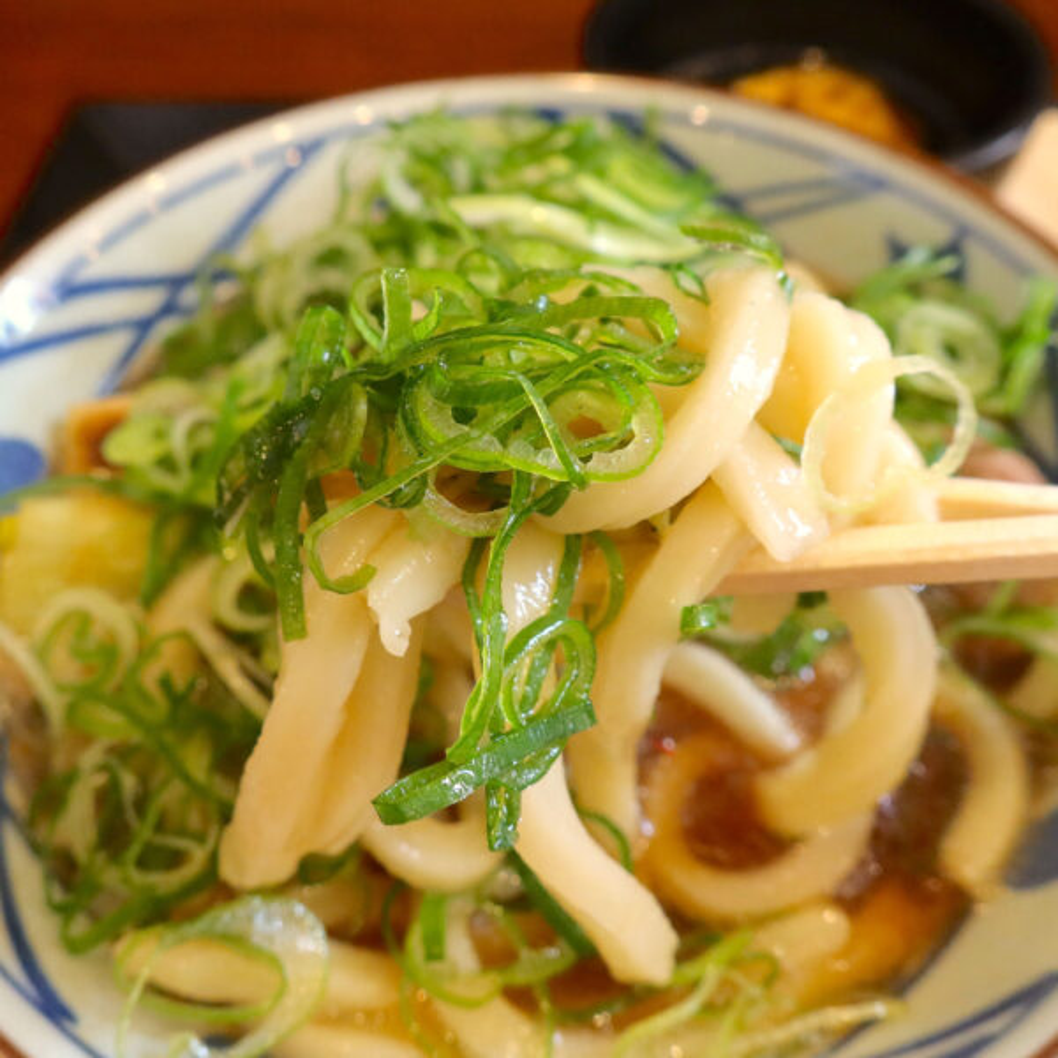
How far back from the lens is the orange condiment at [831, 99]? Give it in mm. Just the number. 348
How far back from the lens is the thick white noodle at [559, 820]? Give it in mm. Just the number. 199
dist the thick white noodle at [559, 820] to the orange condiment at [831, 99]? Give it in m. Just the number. 0.202
